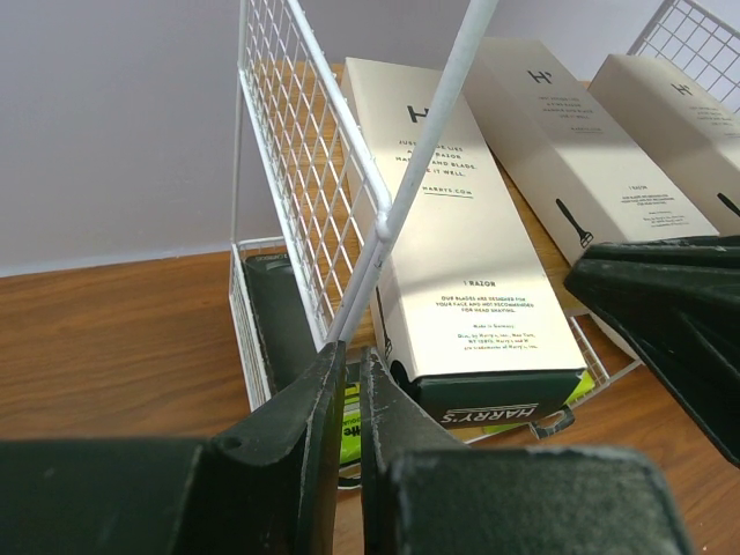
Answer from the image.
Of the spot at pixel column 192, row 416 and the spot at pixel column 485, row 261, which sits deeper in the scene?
The spot at pixel column 192, row 416
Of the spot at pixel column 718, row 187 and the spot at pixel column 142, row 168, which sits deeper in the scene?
The spot at pixel column 142, row 168
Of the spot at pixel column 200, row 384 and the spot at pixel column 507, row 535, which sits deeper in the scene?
The spot at pixel column 200, row 384
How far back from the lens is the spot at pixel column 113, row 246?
About 41.8 cm
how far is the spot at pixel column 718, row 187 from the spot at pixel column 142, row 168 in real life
About 40.9 cm
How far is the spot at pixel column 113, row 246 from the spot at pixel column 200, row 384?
About 15.8 cm
